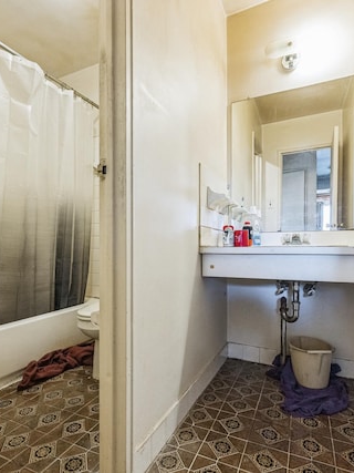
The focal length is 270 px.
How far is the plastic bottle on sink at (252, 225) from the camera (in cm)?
184.2
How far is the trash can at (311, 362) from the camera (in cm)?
146.3
